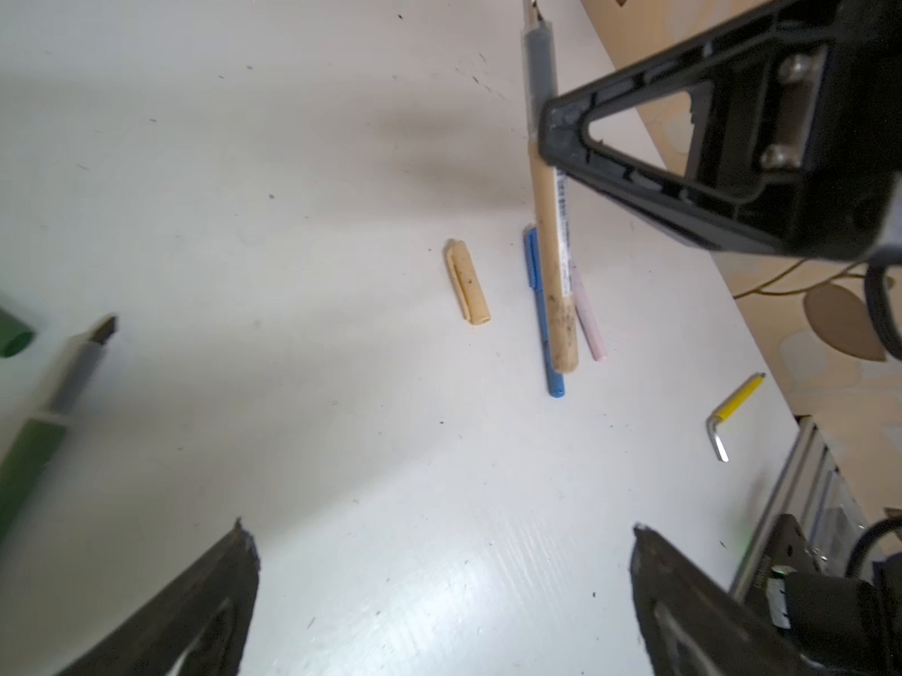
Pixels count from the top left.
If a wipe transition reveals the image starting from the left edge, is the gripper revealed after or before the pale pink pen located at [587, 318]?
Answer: Before
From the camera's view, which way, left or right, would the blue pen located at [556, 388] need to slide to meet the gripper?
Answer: Left
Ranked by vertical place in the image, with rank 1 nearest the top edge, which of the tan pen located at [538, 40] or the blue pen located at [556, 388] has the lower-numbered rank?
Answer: The tan pen
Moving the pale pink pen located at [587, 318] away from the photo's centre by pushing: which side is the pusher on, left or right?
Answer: Left
